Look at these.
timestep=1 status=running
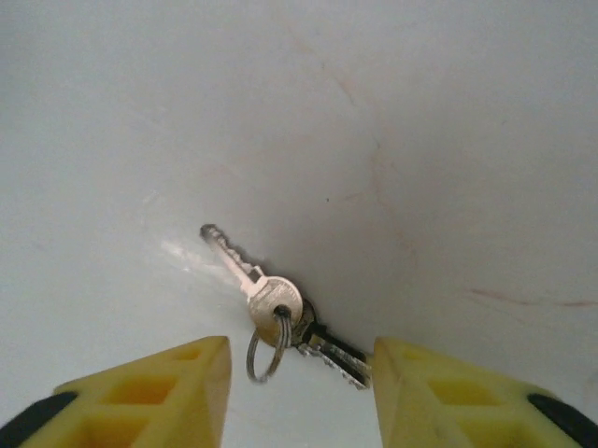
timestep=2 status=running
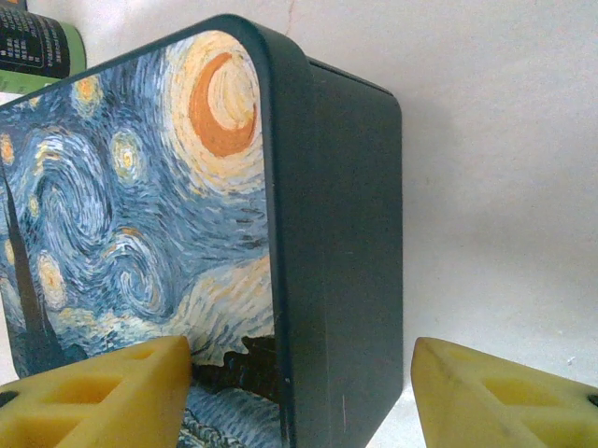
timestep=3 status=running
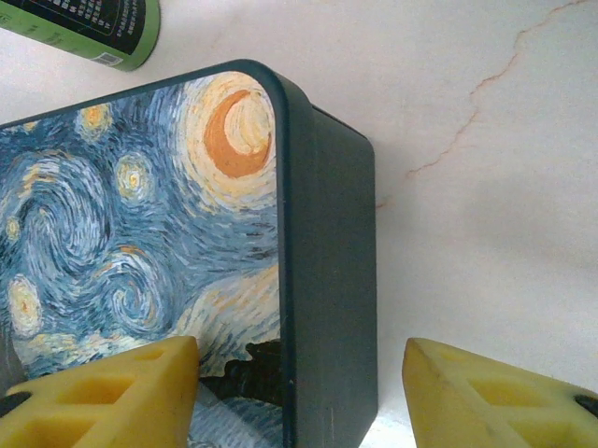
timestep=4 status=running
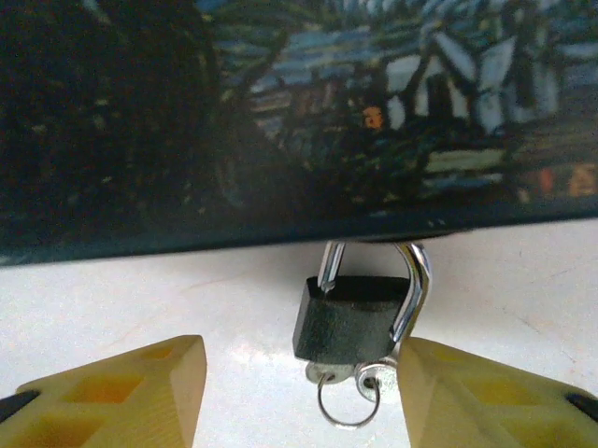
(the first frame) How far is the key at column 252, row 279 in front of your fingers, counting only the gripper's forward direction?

Around 0.024 m.

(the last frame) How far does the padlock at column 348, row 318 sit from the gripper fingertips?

Around 0.016 m.

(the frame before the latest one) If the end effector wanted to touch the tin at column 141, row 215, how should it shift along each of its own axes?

0.045 m to the left; 0.029 m up; 0.023 m forward.

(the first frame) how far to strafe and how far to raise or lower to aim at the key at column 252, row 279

0.015 m to the left; 0.007 m up.

